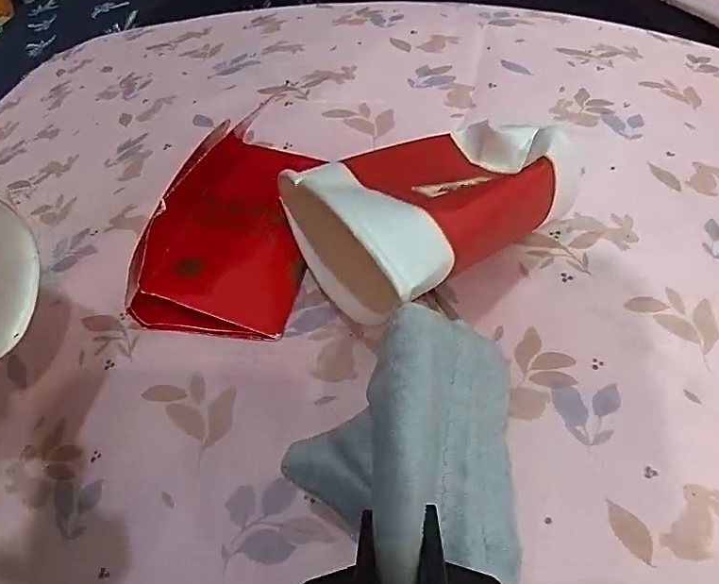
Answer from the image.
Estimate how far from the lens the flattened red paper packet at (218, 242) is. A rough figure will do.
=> Roughly 21 centimeters.
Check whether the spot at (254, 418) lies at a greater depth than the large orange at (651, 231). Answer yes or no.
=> I can't tell, because I don't see any large orange.
